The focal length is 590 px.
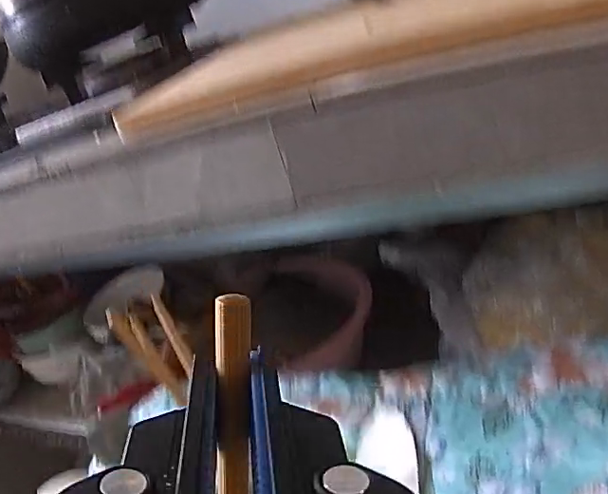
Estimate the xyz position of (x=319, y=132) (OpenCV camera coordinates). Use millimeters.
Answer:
(10, -69, 348)

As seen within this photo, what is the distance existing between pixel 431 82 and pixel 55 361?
751mm

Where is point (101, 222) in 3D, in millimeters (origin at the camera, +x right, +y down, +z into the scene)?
(-159, -19, 441)

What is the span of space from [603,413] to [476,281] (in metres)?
0.193

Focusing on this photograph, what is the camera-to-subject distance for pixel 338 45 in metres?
0.350

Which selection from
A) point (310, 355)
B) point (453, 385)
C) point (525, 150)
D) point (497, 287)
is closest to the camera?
point (525, 150)

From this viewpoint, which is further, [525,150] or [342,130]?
[342,130]

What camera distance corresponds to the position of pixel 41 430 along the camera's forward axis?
861mm

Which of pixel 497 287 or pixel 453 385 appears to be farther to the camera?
pixel 497 287

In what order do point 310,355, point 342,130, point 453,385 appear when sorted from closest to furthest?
point 342,130 → point 453,385 → point 310,355

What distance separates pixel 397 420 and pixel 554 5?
1.090ft

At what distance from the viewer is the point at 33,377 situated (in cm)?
91.2

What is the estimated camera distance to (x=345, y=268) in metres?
0.795

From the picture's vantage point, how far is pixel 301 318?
741 mm

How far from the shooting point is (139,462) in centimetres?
8.9

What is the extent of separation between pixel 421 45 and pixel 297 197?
0.409 ft

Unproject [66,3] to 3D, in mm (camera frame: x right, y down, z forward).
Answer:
(-245, -259, 542)

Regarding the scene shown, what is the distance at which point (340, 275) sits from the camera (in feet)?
2.586

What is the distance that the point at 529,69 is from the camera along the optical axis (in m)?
0.289

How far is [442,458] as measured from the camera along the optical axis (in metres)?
0.416

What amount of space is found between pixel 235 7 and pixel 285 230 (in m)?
0.625

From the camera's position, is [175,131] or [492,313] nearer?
[175,131]

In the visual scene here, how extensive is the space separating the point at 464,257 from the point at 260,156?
388mm
